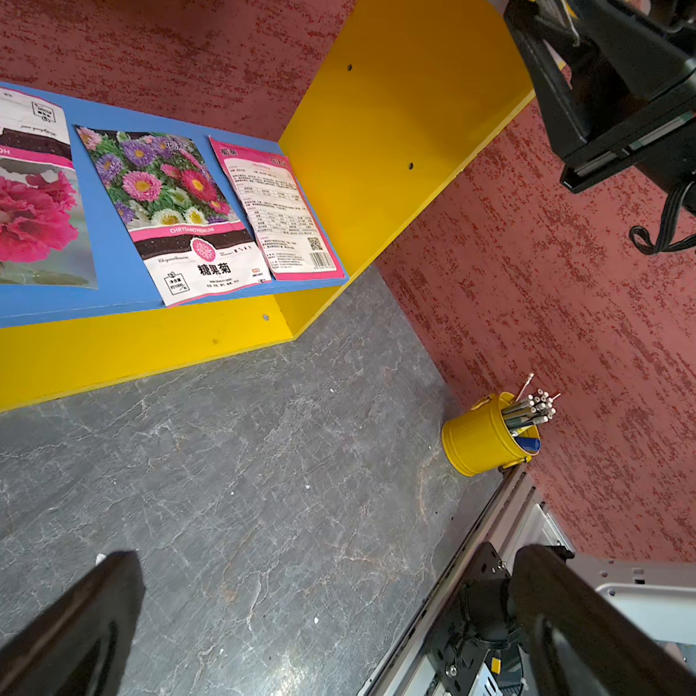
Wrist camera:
Compute the lateral displacement of the mixed-flower seed packet at (194, 242) from the center of the fingertips. Report lengths in centimeters. Just the number. Use signs: + is right. Answer: -11.7
Distance the end effector must still advance to come level with the mixed-flower seed packet at (194, 242) (centimeters)? Just the number. Answer: 28.2
